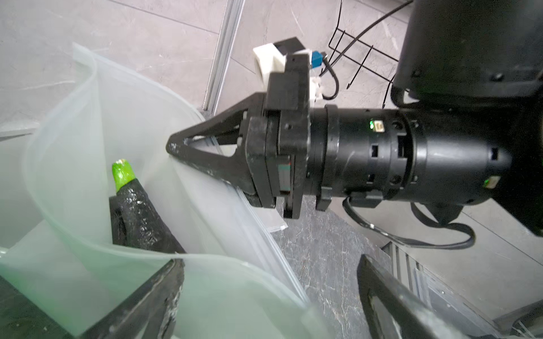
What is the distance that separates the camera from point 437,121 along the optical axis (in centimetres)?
10.3

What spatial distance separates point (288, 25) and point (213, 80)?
0.294 meters

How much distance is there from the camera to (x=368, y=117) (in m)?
0.109

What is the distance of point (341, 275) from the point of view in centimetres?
39.5

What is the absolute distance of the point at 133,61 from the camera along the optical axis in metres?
0.443

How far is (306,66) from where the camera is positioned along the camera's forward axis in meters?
0.098

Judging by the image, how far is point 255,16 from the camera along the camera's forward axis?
562mm

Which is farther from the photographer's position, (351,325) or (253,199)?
(351,325)

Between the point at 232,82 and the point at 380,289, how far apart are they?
2.248 ft

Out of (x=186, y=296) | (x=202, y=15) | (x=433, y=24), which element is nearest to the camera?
(x=433, y=24)

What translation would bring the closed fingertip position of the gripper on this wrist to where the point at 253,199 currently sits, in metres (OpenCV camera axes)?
(-0.011, -0.028, 0.027)

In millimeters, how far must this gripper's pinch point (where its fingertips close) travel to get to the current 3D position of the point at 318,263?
346

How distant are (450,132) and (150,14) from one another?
0.563m

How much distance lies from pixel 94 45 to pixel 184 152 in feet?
1.414

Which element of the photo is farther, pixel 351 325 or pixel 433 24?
pixel 351 325

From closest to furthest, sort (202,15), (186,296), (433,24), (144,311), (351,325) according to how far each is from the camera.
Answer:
(144,311), (433,24), (186,296), (351,325), (202,15)

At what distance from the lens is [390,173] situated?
0.102 metres

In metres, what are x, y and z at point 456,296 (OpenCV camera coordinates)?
(0.485, 0.330, 0.498)

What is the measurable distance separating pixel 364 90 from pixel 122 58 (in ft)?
1.874

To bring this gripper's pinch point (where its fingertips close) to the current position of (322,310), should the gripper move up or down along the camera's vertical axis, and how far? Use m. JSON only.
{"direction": "down", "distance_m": 0.187}

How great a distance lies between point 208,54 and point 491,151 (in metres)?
0.670

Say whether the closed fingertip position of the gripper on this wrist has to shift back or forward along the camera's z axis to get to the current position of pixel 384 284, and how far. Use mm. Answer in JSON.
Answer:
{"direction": "back", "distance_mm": 23}

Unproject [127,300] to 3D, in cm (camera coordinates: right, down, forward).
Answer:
(-4.9, 4.5, 6.5)

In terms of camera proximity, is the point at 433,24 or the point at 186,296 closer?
the point at 433,24

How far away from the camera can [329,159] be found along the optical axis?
103 mm

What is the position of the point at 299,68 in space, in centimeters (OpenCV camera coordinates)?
(1.4, -4.5, 9.7)

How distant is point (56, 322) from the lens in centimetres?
19.4
